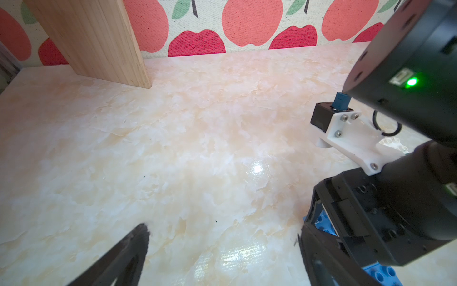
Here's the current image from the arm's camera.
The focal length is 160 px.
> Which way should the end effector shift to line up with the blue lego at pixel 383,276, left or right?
right
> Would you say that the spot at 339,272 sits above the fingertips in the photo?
no
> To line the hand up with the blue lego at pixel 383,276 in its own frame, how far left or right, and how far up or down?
right 13.7 centimeters and down 7.4 centimeters
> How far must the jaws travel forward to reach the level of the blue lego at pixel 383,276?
approximately 1.1 centimeters
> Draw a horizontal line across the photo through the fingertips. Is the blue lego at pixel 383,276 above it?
no
